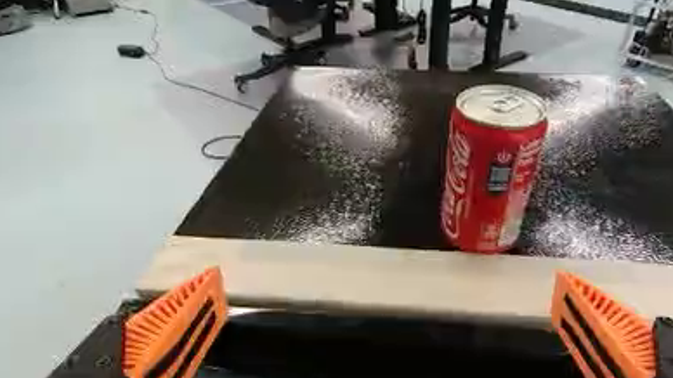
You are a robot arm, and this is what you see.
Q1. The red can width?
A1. 54 millimeters.

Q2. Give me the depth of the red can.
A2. 234 millimeters.

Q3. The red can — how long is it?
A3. 113 millimeters.

